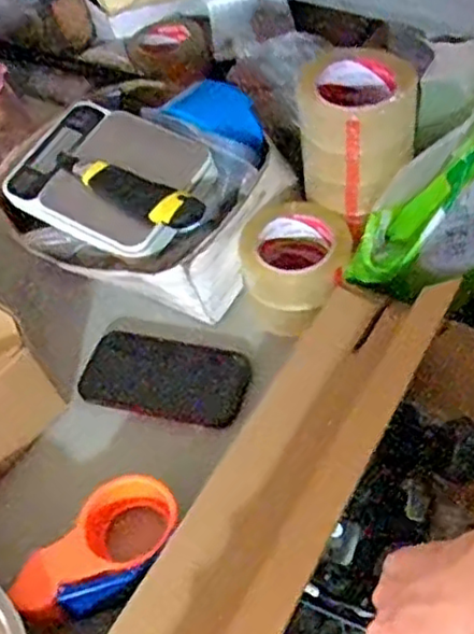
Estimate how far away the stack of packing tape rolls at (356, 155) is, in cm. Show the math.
Edge pixels: (356, 47), (356, 240)
Physical span ≈ 19.3 cm
Apparent span = 240 - 47 = 193 px
Focal length ≈ 710 px
Depth = focal length * physical span / apparent span = 710 * 19.3 / 193 = 71.0 cm
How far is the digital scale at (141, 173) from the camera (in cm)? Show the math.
Edge pixels: (27, 151), (200, 223)
Physical span ≈ 20.3 cm
Apparent span = sqrt((200 - 27)^2 + (223 - 151)^2) = 187 px
Depth = focal length * physical span / apparent span = 710 * 20.3 / 187 = 77.1 cm
